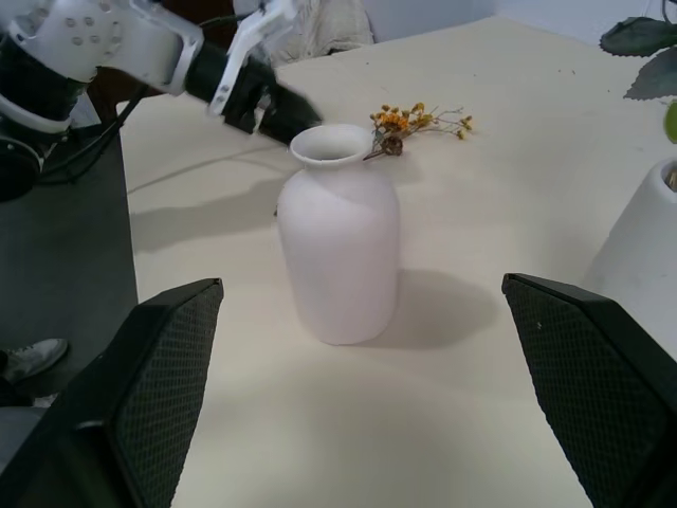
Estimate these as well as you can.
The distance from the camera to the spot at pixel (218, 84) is 328 millimeters.
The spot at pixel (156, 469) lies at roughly 64 millimeters from the camera.
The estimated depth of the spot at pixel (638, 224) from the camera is 194 millimeters.
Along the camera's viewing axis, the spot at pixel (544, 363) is 84 millimeters out.
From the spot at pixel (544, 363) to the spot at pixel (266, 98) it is 315 millimeters.
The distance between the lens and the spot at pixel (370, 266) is 247 millimeters.
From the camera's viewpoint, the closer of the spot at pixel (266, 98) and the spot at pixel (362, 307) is the spot at pixel (362, 307).
